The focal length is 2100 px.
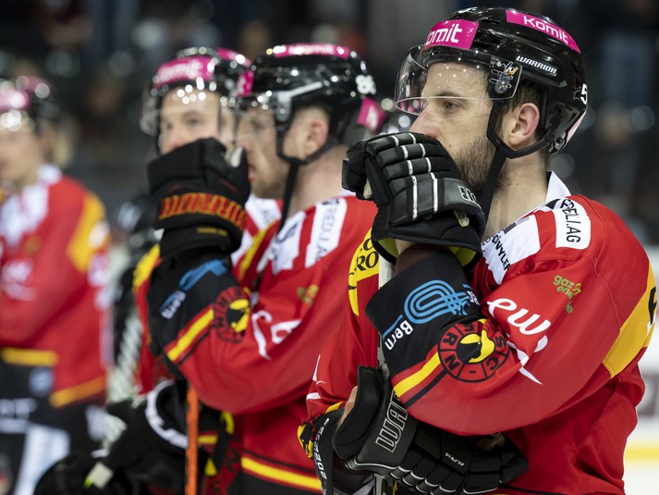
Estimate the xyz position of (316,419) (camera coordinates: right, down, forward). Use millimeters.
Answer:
(-20, 262, 3207)

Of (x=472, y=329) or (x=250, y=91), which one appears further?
(x=250, y=91)

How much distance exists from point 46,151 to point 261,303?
475 centimetres

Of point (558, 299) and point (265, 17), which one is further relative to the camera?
point (265, 17)

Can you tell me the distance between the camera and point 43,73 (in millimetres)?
12309

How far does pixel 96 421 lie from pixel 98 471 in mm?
4186

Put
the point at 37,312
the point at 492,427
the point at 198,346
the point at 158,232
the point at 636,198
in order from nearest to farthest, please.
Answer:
the point at 492,427 < the point at 198,346 < the point at 158,232 < the point at 37,312 < the point at 636,198

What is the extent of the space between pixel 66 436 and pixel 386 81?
4.26m

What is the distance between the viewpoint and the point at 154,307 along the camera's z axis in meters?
4.09

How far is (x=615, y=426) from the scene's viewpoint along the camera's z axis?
2997mm

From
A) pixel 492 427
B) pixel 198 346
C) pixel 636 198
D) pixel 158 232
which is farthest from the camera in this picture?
pixel 636 198

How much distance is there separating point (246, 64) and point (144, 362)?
759 mm

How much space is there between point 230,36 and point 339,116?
27.6 ft

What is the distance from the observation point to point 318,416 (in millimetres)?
3219

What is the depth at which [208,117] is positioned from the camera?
4.66 meters

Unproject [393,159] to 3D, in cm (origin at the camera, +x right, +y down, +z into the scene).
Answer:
(9, -12, 285)

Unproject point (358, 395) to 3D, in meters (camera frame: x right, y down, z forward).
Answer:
(0.04, 0.20, 2.86)

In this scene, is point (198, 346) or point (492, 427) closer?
point (492, 427)

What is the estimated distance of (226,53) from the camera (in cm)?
498

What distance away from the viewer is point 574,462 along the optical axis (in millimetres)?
2922

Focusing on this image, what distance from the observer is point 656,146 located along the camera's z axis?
11.7 meters

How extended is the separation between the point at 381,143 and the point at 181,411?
1.69 m

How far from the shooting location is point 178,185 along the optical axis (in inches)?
164
